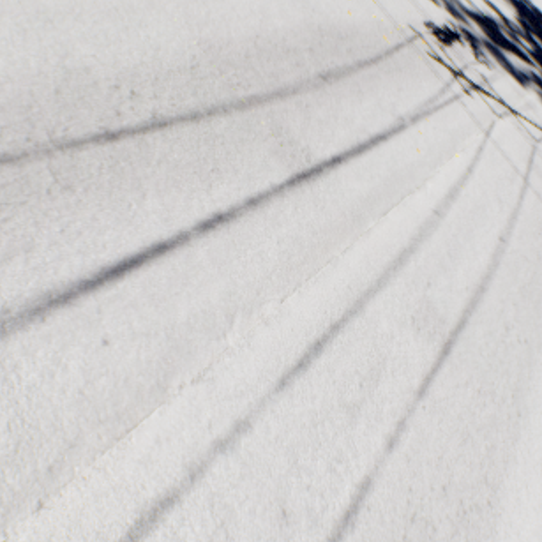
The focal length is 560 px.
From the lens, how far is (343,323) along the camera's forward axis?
5.77 m

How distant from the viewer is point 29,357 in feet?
12.5

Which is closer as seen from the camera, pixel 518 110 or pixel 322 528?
pixel 322 528

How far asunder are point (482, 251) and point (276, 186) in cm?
406

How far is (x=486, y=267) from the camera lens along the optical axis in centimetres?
843

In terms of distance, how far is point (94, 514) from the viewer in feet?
11.7

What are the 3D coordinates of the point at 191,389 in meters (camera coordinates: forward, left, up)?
(4.38, 0.57, -0.88)

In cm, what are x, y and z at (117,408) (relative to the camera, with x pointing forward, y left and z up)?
(397, 101, -92)

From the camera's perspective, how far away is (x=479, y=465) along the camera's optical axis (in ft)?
19.3

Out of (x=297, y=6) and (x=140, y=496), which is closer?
(x=140, y=496)

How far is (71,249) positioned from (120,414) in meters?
1.30

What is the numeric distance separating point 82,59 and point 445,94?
8.39 meters

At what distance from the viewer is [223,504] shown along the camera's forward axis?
4045 millimetres

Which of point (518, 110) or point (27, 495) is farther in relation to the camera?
point (518, 110)

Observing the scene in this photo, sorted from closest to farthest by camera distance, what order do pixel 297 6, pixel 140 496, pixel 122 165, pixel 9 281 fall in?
1. pixel 140 496
2. pixel 9 281
3. pixel 122 165
4. pixel 297 6

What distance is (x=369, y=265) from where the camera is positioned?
6.60 metres

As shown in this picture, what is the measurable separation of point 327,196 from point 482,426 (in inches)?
127

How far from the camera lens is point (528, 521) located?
587 cm

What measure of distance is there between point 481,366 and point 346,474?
9.62 ft

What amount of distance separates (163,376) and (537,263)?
786 cm

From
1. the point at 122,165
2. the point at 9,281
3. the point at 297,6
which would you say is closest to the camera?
the point at 9,281

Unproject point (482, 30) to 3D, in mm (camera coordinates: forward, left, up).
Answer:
(17253, -6843, 7742)

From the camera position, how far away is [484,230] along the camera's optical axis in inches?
359
